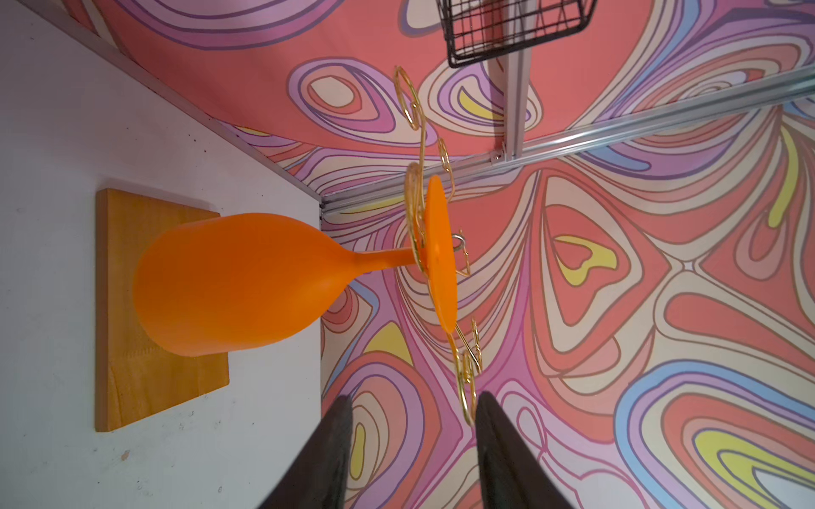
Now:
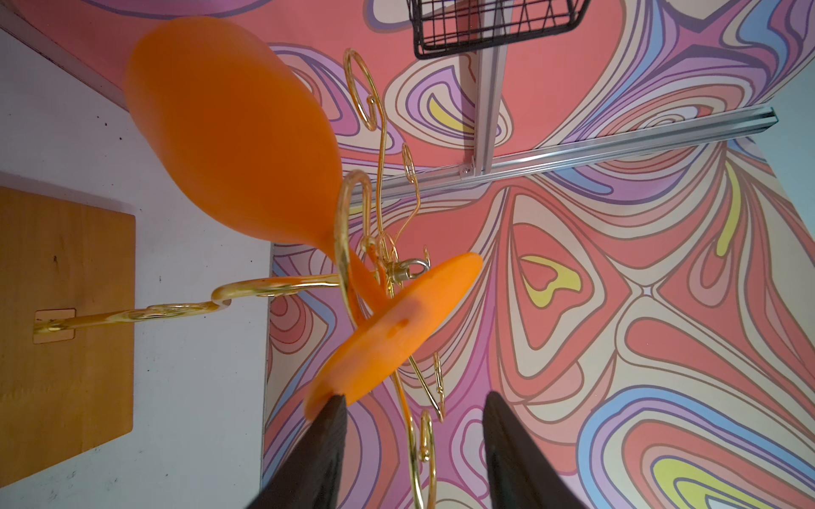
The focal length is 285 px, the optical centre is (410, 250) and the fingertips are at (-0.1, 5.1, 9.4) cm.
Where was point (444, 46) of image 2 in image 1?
[473, 55]
